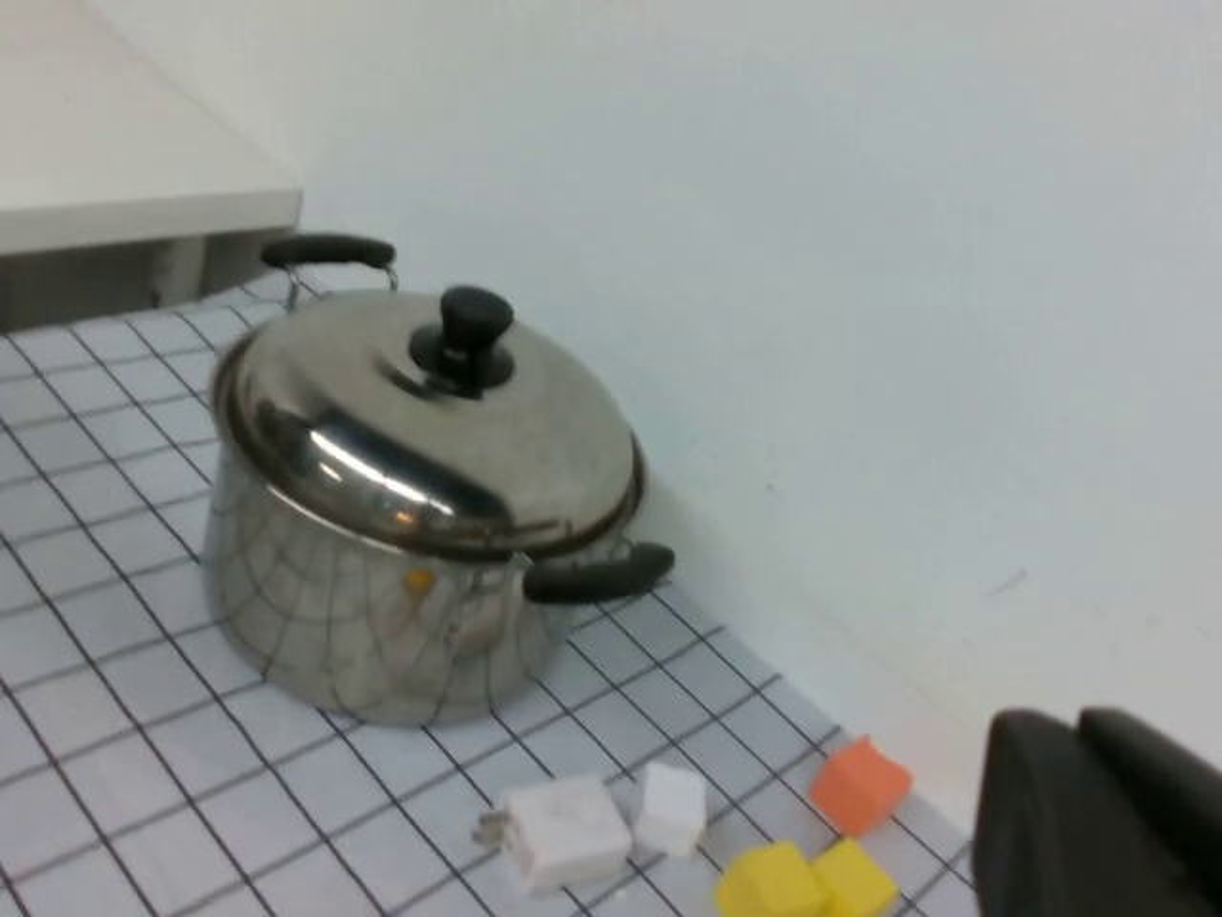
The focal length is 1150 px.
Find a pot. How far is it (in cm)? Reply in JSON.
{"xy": [363, 612], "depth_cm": 54.7}
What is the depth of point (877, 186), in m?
0.603
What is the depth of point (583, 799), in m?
0.554
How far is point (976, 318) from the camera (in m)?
0.583
